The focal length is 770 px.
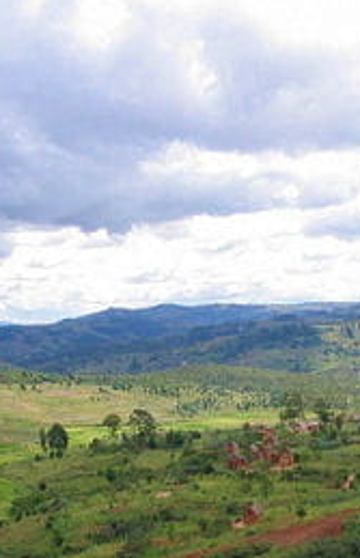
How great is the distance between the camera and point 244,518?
56603mm

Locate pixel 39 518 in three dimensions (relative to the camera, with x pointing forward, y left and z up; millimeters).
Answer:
(73564, 13805, -23614)

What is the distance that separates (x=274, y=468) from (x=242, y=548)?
3007 centimetres

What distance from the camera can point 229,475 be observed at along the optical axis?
3047 inches

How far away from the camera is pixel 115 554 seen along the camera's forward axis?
56.7 m

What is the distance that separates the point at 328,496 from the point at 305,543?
53.1 feet

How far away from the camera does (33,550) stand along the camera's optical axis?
6524cm

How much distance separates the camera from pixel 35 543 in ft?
219

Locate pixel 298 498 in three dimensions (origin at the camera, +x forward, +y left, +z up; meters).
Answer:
(59.62, -9.34, -17.09)

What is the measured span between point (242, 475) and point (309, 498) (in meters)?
18.0

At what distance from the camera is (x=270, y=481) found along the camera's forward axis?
68.5 m

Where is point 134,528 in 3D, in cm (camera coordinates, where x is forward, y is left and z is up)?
(6305, 368, -2101)

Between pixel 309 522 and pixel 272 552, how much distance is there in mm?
4983

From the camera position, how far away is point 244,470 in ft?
258

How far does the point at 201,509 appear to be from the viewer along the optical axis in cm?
6408

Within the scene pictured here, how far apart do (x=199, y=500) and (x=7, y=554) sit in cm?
1799

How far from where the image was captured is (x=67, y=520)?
70.8 metres

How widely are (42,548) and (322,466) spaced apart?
26965 millimetres
